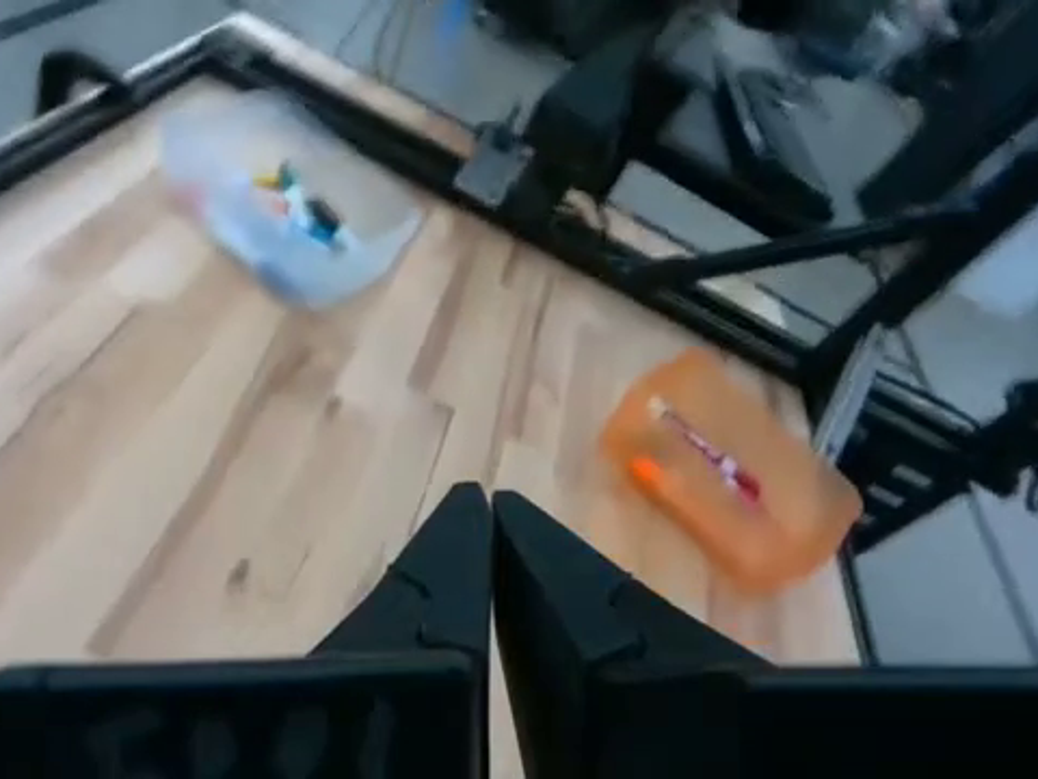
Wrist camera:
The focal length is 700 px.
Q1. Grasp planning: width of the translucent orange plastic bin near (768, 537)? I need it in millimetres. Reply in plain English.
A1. In reality, the translucent orange plastic bin near (768, 537) is 194 mm wide.

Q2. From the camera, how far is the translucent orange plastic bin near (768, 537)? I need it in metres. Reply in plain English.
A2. The translucent orange plastic bin near (768, 537) has a depth from the camera of 0.544 m.

